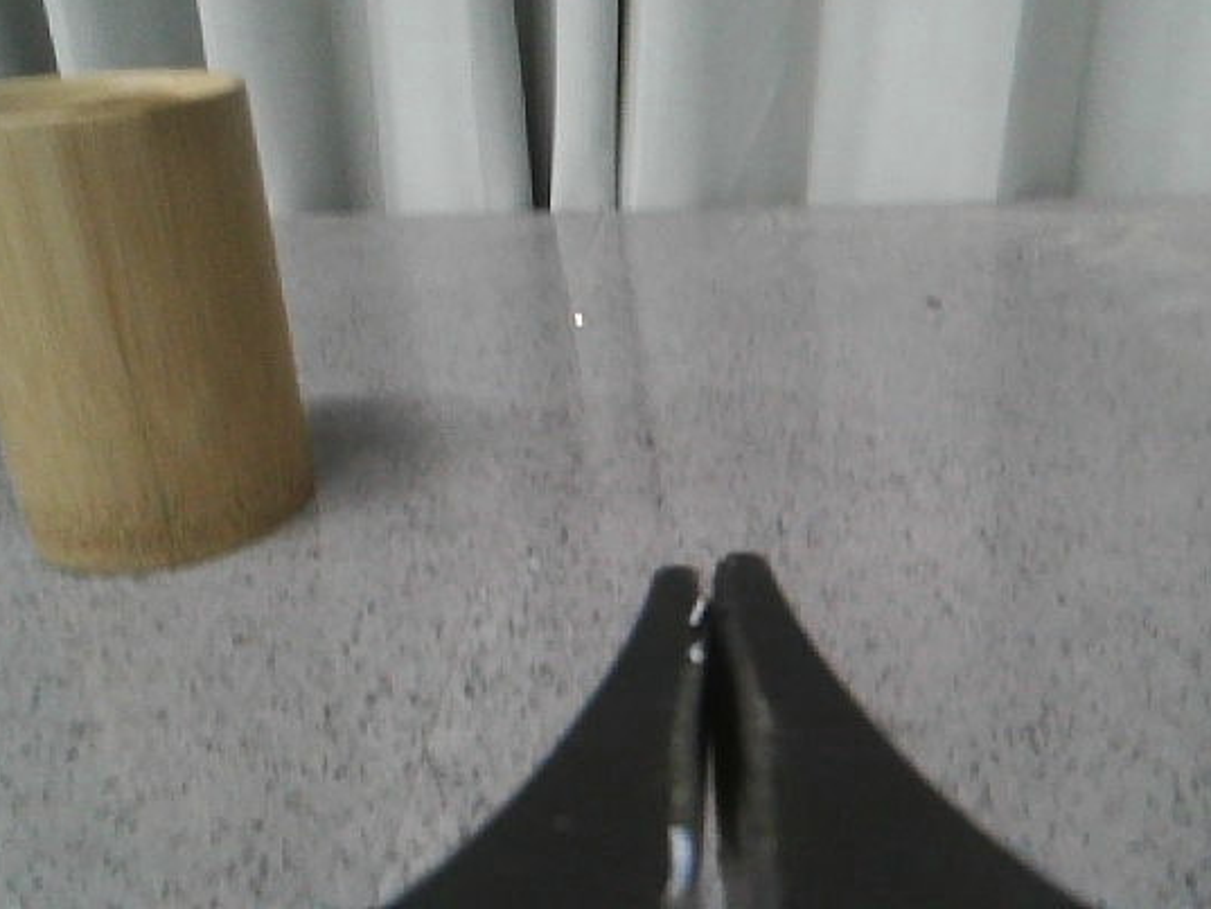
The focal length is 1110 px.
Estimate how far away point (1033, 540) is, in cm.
31.9
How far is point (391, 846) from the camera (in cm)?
21.9
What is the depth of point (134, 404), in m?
0.29
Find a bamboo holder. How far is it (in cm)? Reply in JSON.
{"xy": [145, 321], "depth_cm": 28.4}
